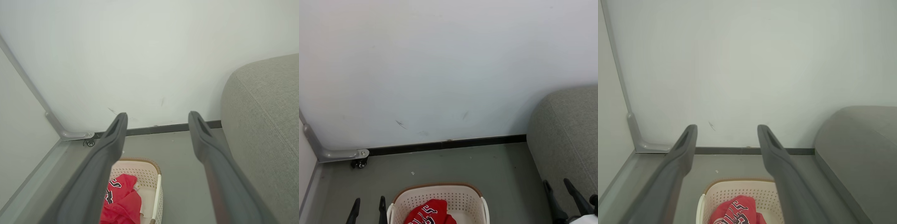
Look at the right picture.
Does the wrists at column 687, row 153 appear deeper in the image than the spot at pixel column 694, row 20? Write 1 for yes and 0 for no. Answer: 0
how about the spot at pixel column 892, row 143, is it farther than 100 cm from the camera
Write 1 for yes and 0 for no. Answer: 0
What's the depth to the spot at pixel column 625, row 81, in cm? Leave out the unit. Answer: 53.0
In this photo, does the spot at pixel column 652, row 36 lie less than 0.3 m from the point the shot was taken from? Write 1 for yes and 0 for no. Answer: 0
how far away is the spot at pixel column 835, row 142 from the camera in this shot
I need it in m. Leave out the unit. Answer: 0.636
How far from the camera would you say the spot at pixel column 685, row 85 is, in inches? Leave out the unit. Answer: 23.1
